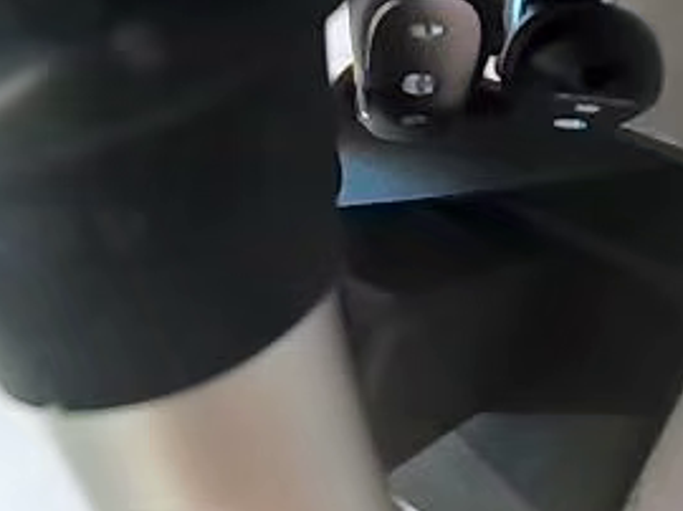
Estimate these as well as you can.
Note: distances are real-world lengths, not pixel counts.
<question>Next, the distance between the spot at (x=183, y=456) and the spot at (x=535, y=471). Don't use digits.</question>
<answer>One hundred twenty-one millimetres.</answer>
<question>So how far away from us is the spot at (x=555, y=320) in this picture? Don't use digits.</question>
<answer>One hundred fifty-eight millimetres.</answer>
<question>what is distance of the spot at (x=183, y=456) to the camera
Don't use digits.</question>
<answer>Sixty-seven millimetres.</answer>
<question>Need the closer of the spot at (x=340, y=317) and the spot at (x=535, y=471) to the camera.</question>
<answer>The spot at (x=340, y=317).</answer>
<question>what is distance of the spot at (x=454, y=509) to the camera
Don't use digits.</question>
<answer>One hundred eighty-two millimetres.</answer>
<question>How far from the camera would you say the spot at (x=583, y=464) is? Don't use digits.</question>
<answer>One hundred sixty-eight millimetres.</answer>
